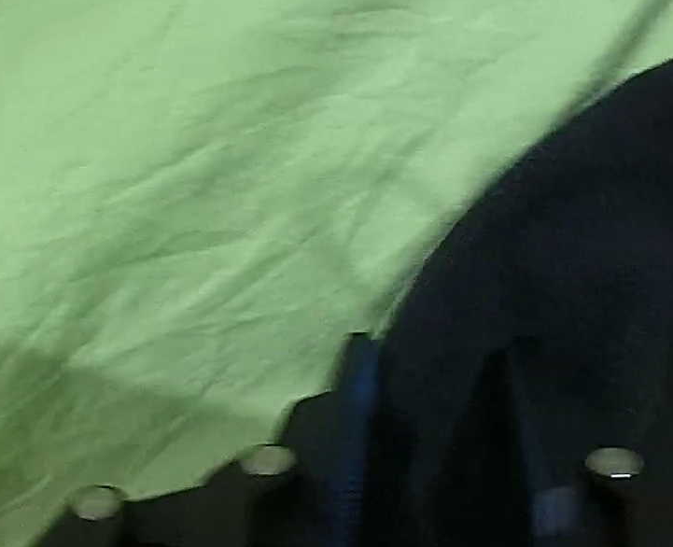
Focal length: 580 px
[request] How far apart are the light green sheet seen at <128, 64> and the point at <397, 344> in real space, point to point in inches? Don't use digits. Not visible? Then just say 'n/a'.
[reply] Four inches.
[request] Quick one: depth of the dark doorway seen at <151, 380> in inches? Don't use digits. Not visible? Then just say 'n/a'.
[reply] n/a
